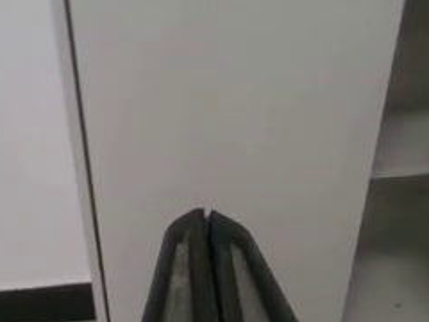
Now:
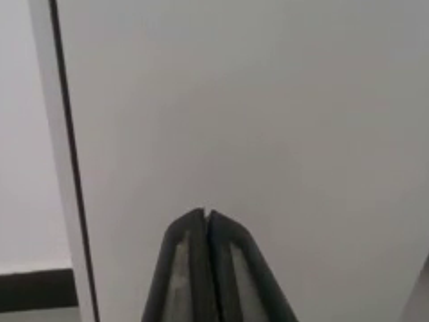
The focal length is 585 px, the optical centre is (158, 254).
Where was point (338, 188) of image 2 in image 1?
[281, 162]
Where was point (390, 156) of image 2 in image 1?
[315, 136]
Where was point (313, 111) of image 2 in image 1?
[256, 102]
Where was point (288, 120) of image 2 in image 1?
[239, 109]
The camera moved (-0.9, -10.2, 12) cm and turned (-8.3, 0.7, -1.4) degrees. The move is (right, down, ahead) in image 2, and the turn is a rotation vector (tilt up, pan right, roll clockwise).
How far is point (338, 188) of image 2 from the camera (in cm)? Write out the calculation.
Match in image 1: (281, 162)
Lens distortion: small
Without the rotation = (281, 162) rotated by (8.3, -0.7, 1.4) degrees = (281, 76)
Parallax in y = 76 - 188 = -112 px
Pixels from centre = 76 - 254 = -178 px
Depth = (focal length * move down - pixels from centre * move ahead) / parallax = (585 * (-10.2) - (-178) * 12) / (-112) = (-5967 - (-2136)) / (-112) = -3831 / (-112) = 34.2 cm
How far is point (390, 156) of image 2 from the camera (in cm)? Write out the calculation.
Match in image 1: (315, 136)
Lens distortion: small
Without the rotation = (315, 136) rotated by (8.3, -0.7, 1.4) degrees = (318, 49)
Parallax in y = 49 - 156 = -107 px
Pixels from centre = 49 - 254 = -205 px
Depth = (focal length * move down - pixels from centre * move ahead) / parallax = (585 * (-10.2) - (-205) * 12) / (-107) = (-5967 - (-2460)) / (-107) = -3507 / (-107) = 32.8 cm
